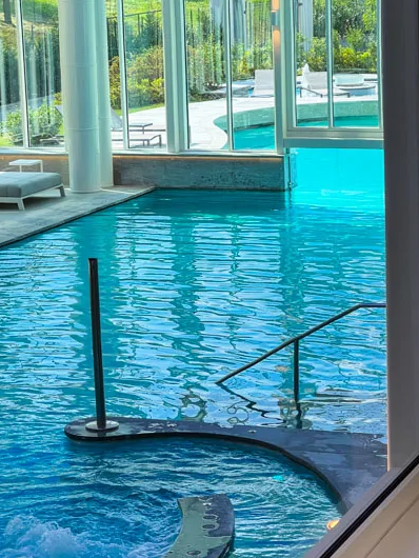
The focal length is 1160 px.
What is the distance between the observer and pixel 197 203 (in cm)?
1734

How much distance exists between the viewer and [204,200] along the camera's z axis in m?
17.6

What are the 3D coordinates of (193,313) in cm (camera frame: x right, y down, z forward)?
(-16, 33, 1110)

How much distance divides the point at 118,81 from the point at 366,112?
13.4 ft

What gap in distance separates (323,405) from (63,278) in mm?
5101

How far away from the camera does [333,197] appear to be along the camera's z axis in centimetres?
1753

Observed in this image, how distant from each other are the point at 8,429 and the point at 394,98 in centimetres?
590

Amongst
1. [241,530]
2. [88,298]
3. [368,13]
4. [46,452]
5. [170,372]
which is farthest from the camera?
[368,13]

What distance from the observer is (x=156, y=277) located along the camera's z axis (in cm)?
1263

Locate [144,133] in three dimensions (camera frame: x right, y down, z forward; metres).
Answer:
(-1.05, -2.37, 18.96)

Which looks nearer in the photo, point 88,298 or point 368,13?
point 88,298

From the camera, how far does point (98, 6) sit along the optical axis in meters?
17.9

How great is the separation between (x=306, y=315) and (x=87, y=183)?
7.90 metres

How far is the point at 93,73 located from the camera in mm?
17400

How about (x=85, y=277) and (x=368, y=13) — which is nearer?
(x=85, y=277)

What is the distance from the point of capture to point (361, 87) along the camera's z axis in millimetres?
17740

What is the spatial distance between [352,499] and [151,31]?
13522 millimetres

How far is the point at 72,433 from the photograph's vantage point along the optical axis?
26.1 ft

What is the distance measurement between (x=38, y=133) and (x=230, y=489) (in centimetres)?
1323

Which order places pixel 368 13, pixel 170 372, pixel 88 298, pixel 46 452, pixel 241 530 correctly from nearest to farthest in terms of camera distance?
pixel 241 530 < pixel 46 452 < pixel 170 372 < pixel 88 298 < pixel 368 13

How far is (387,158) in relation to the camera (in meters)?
2.89

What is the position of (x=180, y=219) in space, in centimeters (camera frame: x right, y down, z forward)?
(-40, -82, 1603)

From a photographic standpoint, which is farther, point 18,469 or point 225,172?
point 225,172
